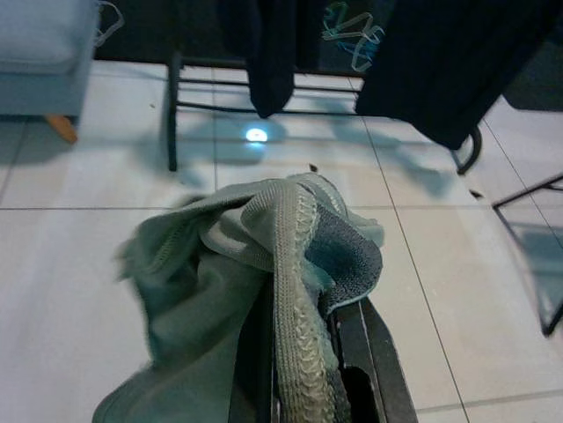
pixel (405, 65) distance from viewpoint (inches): 36
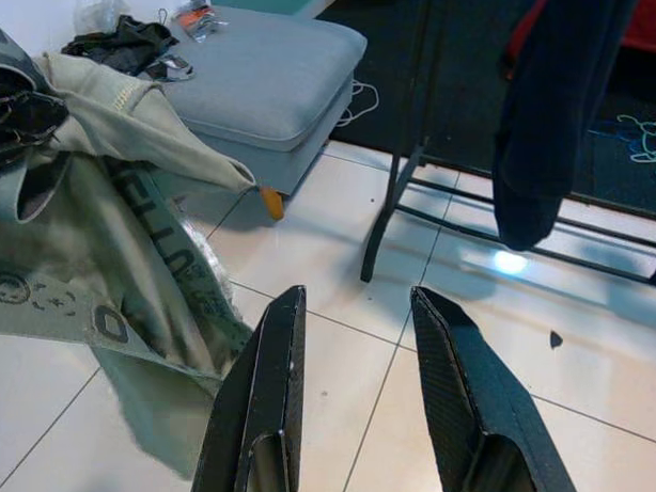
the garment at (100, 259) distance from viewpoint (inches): 7
